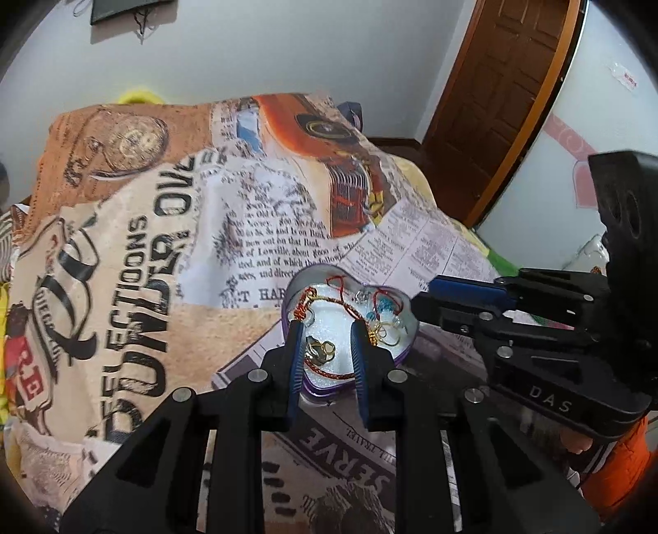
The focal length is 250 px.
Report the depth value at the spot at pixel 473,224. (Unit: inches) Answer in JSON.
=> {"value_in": 45.1}
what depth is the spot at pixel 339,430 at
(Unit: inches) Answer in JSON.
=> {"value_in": 5.6}
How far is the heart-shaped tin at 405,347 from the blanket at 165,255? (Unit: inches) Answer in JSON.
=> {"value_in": 8.4}
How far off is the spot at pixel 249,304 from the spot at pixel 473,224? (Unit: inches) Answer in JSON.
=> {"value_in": 50.0}
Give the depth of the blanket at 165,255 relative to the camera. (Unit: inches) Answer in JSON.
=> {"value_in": 7.5}
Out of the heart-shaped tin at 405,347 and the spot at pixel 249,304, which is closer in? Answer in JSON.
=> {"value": "heart-shaped tin at 405,347"}
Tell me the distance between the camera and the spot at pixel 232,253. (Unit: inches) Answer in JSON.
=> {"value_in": 8.2}
